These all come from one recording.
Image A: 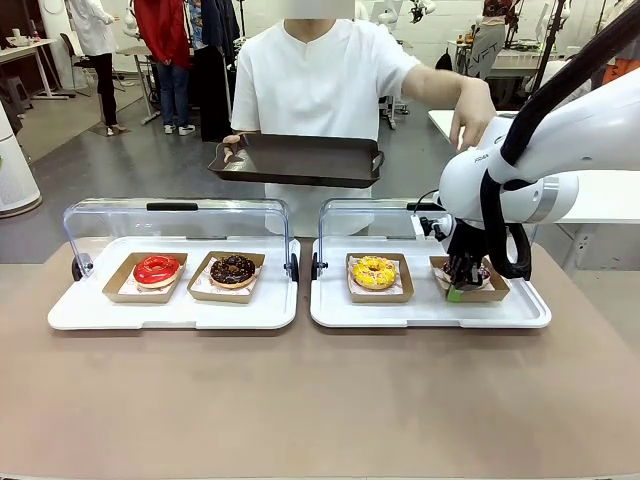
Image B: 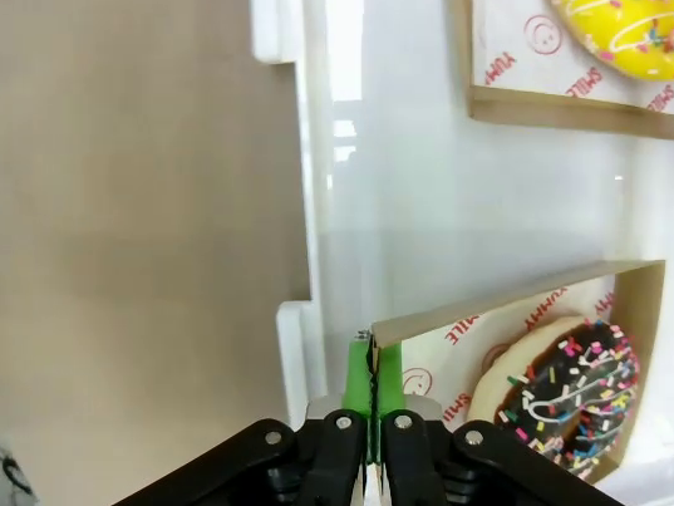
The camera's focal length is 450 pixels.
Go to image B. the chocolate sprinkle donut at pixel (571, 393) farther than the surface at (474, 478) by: 6.2 cm.
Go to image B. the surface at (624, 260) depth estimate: 18.9 cm.
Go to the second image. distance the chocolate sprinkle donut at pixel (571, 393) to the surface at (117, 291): 22.0 cm.
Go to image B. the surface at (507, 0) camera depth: 16.0 cm.
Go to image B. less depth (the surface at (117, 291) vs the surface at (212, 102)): The surface at (212, 102).
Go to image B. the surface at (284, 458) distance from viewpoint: 9.4 cm.
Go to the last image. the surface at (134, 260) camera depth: 21.6 cm.
